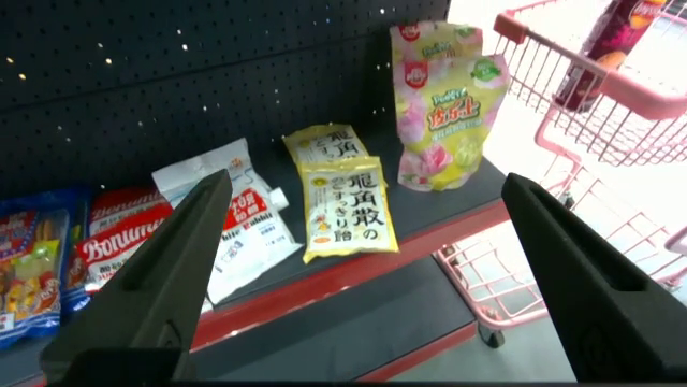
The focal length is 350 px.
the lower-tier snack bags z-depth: 52.2 centimetres
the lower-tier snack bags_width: 12.2 centimetres
